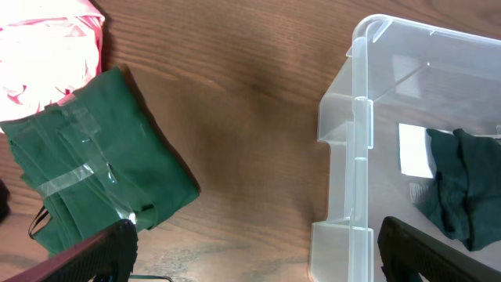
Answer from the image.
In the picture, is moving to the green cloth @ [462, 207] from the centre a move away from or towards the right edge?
towards
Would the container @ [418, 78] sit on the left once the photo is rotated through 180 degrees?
yes
